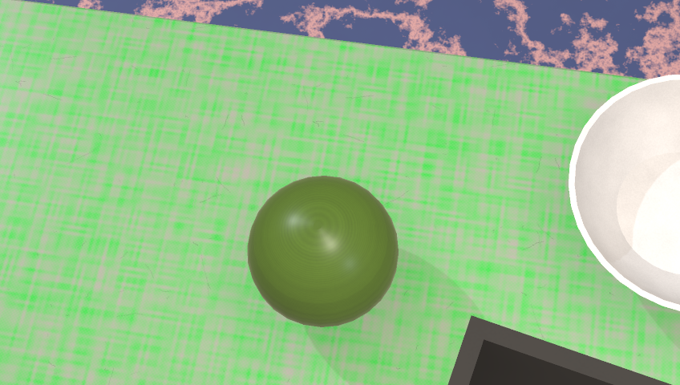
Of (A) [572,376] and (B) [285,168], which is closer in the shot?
(A) [572,376]

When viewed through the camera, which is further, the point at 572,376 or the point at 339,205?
the point at 339,205

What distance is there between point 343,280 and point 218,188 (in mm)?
118

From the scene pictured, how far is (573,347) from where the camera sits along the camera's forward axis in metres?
0.500

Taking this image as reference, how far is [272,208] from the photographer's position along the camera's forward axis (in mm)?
468

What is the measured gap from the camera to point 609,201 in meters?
0.520

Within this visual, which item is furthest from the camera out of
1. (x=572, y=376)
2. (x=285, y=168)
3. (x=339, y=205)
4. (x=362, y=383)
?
(x=285, y=168)

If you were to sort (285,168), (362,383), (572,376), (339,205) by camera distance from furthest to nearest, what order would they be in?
1. (285,168)
2. (362,383)
3. (339,205)
4. (572,376)

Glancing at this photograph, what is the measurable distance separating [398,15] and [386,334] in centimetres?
88.6

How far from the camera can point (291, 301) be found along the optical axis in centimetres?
46.1

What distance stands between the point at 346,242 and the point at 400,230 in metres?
0.080

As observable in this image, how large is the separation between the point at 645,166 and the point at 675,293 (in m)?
0.074

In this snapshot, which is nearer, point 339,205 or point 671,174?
point 339,205

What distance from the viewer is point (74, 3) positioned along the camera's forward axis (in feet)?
4.497

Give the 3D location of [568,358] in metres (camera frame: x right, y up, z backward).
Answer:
(0.074, -0.054, -0.328)

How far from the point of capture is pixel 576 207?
489 mm

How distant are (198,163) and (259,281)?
0.343ft

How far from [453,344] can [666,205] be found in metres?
0.133

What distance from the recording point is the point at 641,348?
498mm

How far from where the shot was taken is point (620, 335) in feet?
1.643

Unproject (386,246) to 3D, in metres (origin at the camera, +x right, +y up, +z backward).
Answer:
(0.022, -0.025, -0.466)

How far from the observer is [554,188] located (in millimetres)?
532

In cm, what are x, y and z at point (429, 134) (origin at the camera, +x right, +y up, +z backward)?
(4.8, 3.2, -54.7)
